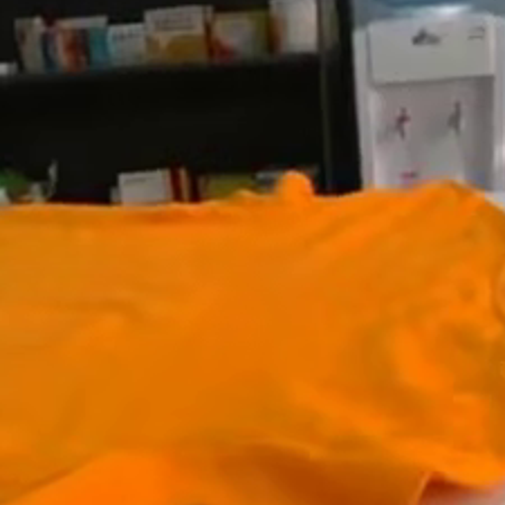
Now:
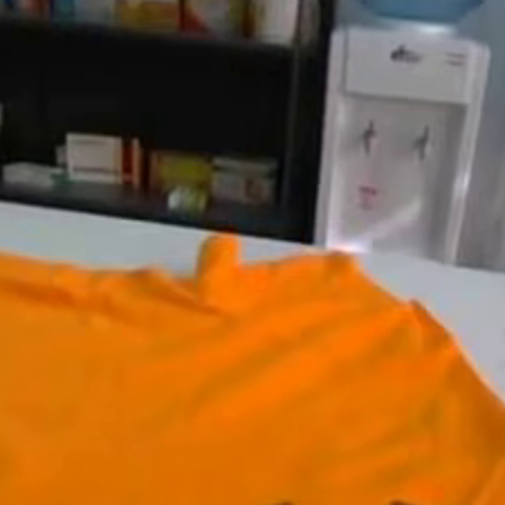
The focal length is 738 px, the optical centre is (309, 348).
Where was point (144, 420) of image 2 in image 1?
[248, 333]
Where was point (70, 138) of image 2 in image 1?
[122, 178]
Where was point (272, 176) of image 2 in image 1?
[315, 180]
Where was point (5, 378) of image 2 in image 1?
[123, 322]
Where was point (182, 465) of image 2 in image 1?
[289, 357]
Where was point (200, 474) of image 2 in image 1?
[305, 361]
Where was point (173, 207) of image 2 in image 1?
hidden
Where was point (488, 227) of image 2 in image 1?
out of view
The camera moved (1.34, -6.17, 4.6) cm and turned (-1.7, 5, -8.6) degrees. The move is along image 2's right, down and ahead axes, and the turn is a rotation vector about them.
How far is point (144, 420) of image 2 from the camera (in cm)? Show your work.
In image 1: (248, 333)
Lens distortion: small
Corrected for the turn = (248, 333) rotated by (1.7, -5, 8.6) degrees = (187, 297)
Parallax in y = 297 - 420 = -123 px
Pixels from centre = 297 - 348 = -51 px
Depth = (focal length * move down - pixels from centre * move ahead) / parallax = (738 * (-6.17) - (-51) * 4.6) / (-123) = (-4553.46 - (-234.6)) / (-123) = -4318.86 / (-123) = 35.1 cm
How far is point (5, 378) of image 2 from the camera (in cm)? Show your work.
In image 1: (123, 322)
Lens distortion: small
Corrected for the turn = (123, 322) rotated by (1.7, -5, 8.6) degrees = (60, 266)
Parallax in y = 266 - 378 = -112 px
Pixels from centre = 266 - 348 = -82 px
Depth = (focal length * move down - pixels from centre * move ahead) / parallax = (738 * (-6.17) - (-82) * 4.6) / (-112) = (-4553.46 - (-377.2)) / (-112) = -4176.26 / (-112) = 37.3 cm
